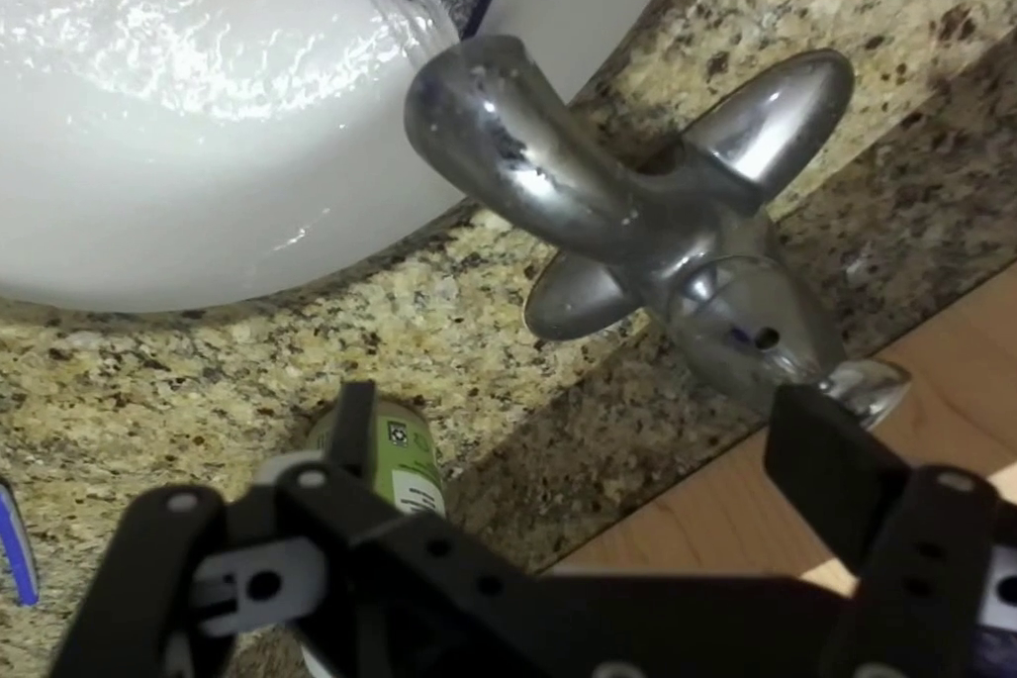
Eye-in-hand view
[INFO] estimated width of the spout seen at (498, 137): 3.3 cm.
